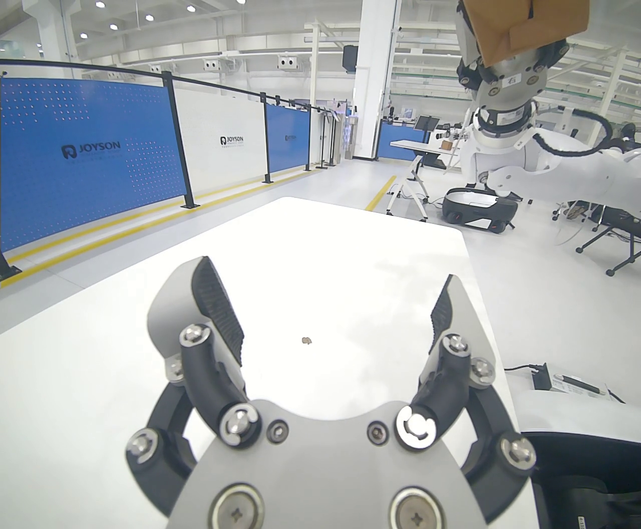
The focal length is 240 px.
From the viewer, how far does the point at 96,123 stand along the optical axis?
155.8cm

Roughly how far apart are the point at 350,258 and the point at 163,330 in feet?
1.450

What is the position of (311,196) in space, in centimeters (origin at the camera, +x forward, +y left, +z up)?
(327.3, 20.1, 93.9)

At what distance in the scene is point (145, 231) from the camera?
2.007 m

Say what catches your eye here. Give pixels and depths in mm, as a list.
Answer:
- carton (525, 24): 154 mm

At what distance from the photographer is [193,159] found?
238.8 cm

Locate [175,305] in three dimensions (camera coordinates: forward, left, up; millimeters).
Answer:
(80, 52, -14)

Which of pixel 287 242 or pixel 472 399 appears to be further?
pixel 287 242

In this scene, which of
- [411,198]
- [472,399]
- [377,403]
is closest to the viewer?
[472,399]

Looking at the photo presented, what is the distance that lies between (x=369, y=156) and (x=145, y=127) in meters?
4.870

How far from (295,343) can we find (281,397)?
7.2 centimetres

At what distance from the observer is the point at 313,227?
643mm

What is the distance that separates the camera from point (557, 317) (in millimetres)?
1364

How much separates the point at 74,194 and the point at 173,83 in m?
1.227

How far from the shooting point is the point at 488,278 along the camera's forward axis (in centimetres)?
171.8

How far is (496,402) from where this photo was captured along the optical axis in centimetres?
7.4

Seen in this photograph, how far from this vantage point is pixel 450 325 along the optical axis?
9.1 cm

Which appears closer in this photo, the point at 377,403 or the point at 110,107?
the point at 377,403
